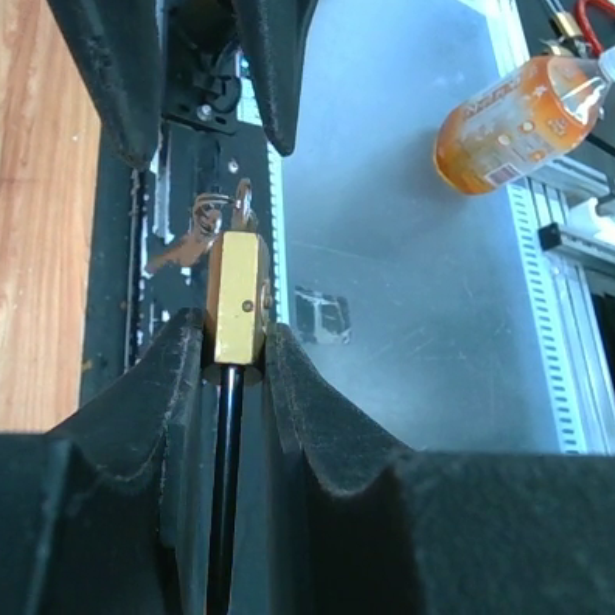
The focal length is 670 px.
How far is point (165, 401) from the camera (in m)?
0.095
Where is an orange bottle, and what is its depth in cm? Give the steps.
Location: (528, 118)
Edge pixels: (511, 73), (563, 154)
Size in the image = sqrt((563 - 511)^2 + (154 - 73)^2) = 96 px
Physical size ≈ 9.4 cm
Distance from the camera = focal length * physical size / size in the image = 670 * 9.4 / 96 = 65.6 cm
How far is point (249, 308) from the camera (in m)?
0.123
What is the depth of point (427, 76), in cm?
79.2
